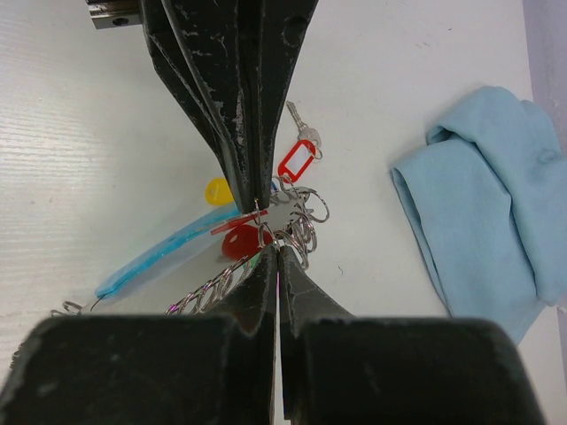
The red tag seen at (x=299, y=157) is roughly 0.022 metres across.
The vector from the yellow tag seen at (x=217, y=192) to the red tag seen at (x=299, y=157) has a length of 0.087 metres.
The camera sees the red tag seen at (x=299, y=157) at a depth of 0.322 metres.
